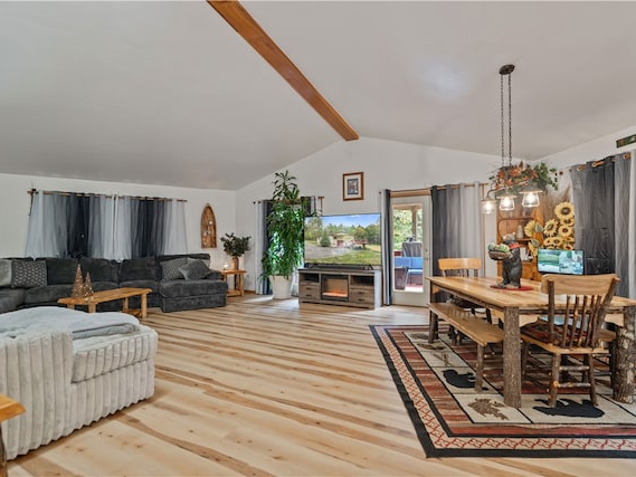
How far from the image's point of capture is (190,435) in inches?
77.3

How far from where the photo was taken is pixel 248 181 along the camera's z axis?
22.7 ft

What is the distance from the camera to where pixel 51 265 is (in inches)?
198

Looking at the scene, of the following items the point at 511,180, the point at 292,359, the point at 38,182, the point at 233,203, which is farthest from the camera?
the point at 233,203

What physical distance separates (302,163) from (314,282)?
2.30 meters

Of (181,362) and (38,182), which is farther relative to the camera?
(38,182)

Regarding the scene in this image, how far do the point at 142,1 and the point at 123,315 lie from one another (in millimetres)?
2339

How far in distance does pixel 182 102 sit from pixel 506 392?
14.0ft

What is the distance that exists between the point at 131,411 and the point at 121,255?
4.33 metres

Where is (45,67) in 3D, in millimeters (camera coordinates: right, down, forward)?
(-2450, -1537, 3058)

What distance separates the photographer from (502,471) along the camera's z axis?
1.59m

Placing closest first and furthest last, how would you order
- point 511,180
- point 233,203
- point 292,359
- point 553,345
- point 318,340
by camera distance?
point 553,345 < point 511,180 < point 292,359 < point 318,340 < point 233,203

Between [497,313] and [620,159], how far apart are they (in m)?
2.13

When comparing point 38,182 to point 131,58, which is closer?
point 131,58

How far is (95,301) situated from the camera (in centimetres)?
416

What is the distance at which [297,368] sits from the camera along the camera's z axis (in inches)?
116

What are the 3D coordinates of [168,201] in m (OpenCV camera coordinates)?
(-2.81, -0.69, 6.33)

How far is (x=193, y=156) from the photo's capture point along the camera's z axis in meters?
5.38

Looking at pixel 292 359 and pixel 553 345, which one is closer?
pixel 553 345

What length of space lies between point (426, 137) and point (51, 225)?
5881mm

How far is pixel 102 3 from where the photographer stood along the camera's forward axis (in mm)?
2493

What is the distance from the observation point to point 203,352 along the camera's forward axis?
11.1 ft

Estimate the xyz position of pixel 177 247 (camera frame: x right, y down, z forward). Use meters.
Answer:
(-2.68, 0.17, 6.42)
